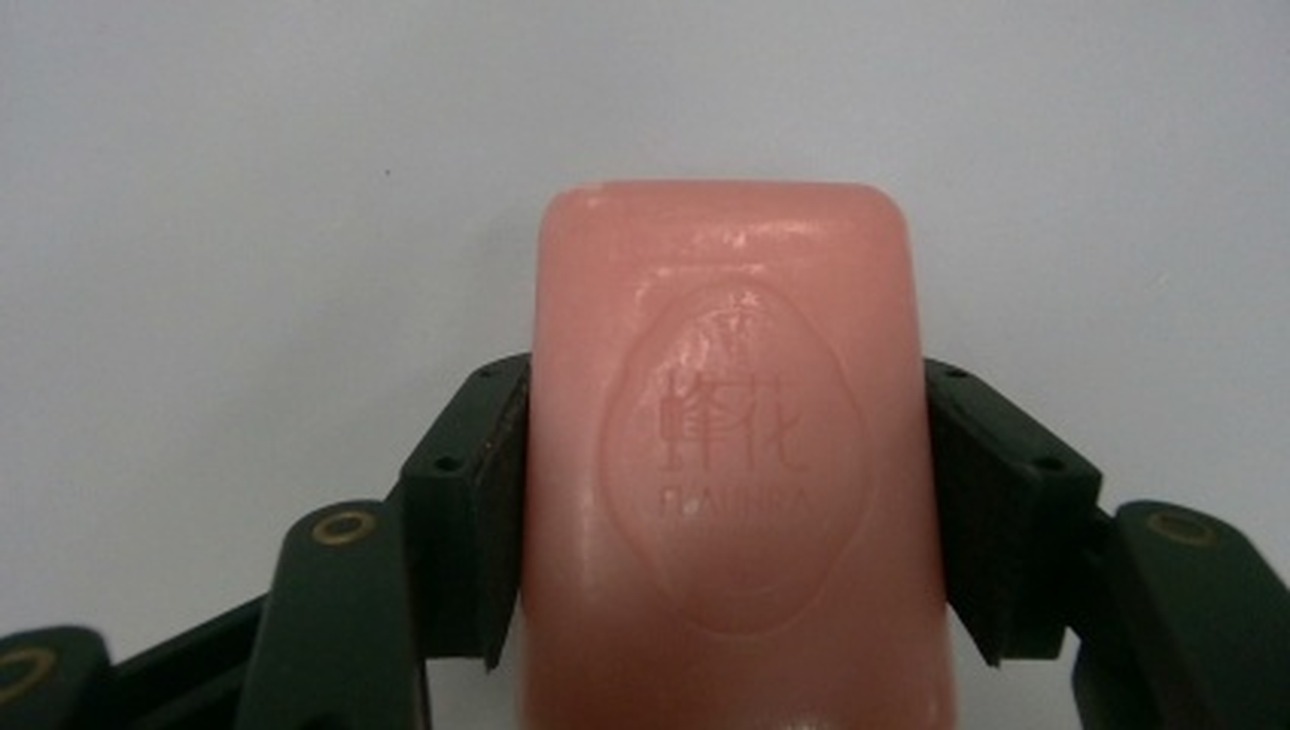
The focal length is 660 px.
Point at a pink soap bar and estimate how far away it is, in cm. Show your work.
Location: (737, 594)
Edges: (530, 456), (929, 456)
Size in the image = 929 - 530 = 399 px
Real size ≈ 4.9 cm
Distance from the camera = focal length · real size / size in the image = 660 · 4.9 / 399 = 8.1 cm
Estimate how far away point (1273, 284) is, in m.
0.115
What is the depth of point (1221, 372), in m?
0.111
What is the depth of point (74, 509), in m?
0.105
